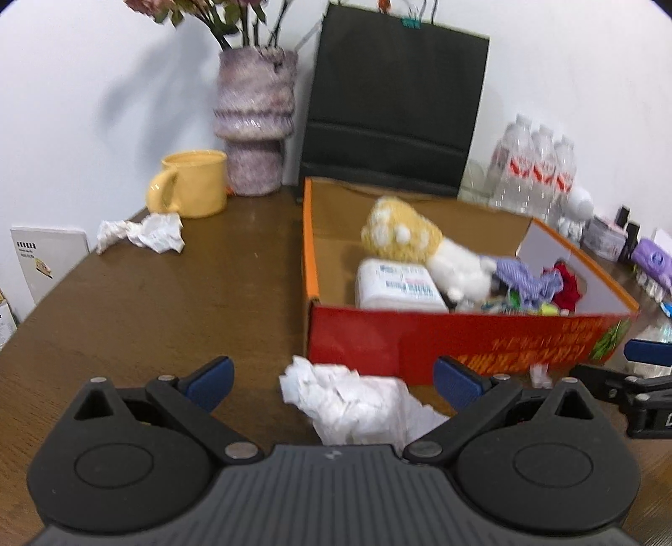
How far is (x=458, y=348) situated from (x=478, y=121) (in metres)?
0.515

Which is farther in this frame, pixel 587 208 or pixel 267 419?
pixel 587 208

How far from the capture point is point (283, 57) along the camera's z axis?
36.4 centimetres

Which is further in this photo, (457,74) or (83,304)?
(457,74)

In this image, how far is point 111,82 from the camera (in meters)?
0.436

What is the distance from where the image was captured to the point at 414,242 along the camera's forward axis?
24.7cm

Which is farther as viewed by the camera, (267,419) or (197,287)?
(197,287)

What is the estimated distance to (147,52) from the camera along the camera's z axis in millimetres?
415

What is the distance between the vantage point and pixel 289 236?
1.228ft

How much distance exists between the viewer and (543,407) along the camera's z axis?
68mm

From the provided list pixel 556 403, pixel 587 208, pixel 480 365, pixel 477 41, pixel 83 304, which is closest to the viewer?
pixel 556 403

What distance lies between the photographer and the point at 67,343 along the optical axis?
18.0 centimetres

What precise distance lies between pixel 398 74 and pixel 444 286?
0.321m

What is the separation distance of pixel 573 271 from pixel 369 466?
0.386m

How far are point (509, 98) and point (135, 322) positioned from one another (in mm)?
684

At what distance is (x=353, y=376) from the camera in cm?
16.8

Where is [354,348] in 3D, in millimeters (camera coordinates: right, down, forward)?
(11, 37, 172)

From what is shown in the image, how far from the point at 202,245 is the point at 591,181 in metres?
0.819

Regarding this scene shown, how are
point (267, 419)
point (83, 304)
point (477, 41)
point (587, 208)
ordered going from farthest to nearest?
point (587, 208) > point (477, 41) > point (83, 304) > point (267, 419)

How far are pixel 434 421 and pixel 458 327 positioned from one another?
57mm

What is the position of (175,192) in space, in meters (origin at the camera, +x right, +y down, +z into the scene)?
(-0.209, -0.117, 0.365)

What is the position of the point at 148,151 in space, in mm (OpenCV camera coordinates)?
(-387, -271, 532)

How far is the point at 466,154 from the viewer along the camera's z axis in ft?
1.401
